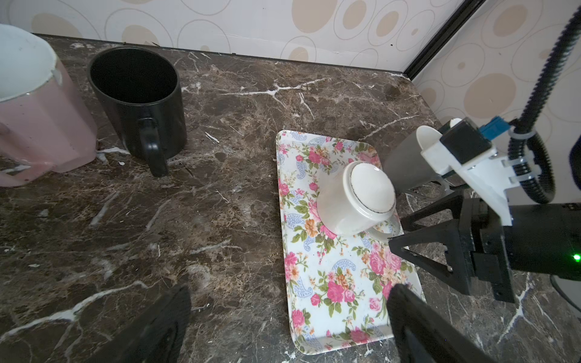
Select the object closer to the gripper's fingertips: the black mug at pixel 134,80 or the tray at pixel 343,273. The tray
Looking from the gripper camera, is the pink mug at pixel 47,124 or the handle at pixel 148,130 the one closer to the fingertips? The handle
